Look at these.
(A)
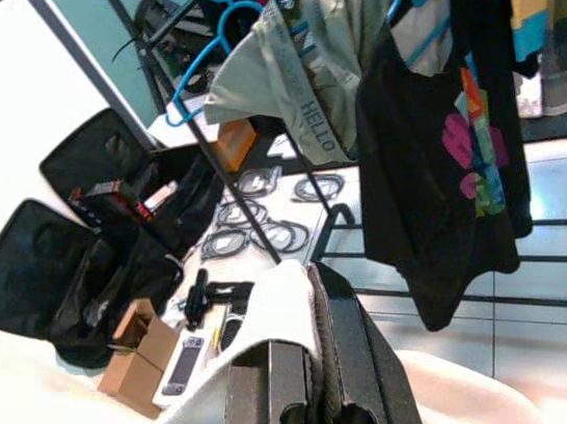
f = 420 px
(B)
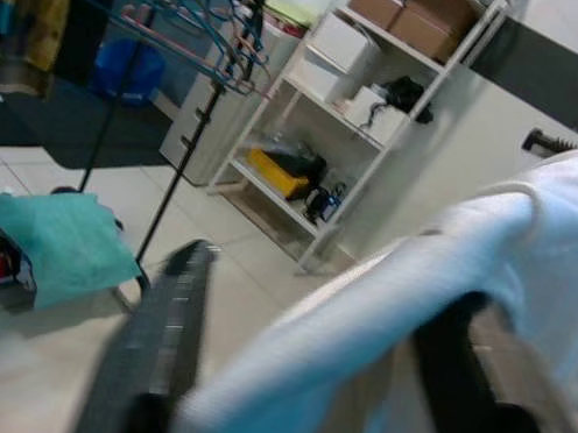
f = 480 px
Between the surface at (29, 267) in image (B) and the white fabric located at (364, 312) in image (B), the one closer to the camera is the white fabric located at (364, 312) in image (B).
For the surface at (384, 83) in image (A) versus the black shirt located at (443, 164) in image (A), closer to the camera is the surface at (384, 83) in image (A).
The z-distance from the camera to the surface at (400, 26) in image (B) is 165.1 centimeters.
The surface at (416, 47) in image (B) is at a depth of 164.2 centimeters.
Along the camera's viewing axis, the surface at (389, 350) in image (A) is 7.8 centimeters out.
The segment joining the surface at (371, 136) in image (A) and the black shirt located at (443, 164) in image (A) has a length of 14.6 centimeters.
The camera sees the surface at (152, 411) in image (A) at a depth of 115.1 centimeters.
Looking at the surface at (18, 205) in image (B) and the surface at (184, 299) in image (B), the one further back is the surface at (18, 205) in image (B).
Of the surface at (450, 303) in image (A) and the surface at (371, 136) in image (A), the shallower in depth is the surface at (371, 136) in image (A).
